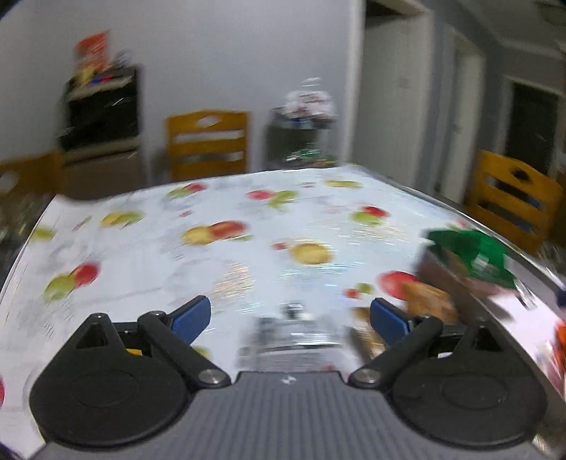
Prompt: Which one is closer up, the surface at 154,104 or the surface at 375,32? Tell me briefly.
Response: Looks like the surface at 154,104.

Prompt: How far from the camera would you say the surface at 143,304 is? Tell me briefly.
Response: It's roughly 25.0cm from the lens.

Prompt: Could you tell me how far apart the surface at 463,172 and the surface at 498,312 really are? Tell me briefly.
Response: Estimated: 333.0cm.

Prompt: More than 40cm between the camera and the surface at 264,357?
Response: no

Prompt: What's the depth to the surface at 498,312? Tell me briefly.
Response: About 24.7cm.

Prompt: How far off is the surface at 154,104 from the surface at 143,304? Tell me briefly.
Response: approx 125.2cm

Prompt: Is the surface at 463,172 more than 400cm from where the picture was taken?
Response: no

